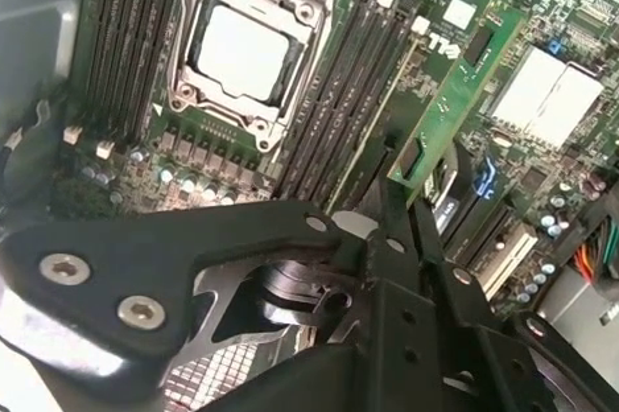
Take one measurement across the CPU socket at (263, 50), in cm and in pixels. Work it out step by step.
Actual size ~ 7.6 cm
Edges: (183, 12), (313, 74)
Apparent size = sqrt((313 - 183)**2 + (74 - 12)**2) = 144 px
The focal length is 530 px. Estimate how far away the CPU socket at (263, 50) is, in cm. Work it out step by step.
Depth = focal length * actual size / apparent size = 530 * 7.6 / 144 = 28.0 cm
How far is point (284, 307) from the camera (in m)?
0.114
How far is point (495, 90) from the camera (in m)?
0.288
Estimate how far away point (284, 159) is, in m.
0.321
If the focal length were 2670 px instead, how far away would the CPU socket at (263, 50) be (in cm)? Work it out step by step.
Depth = focal length * actual size / apparent size = 2670 * 7.6 / 144 = 140.9 cm
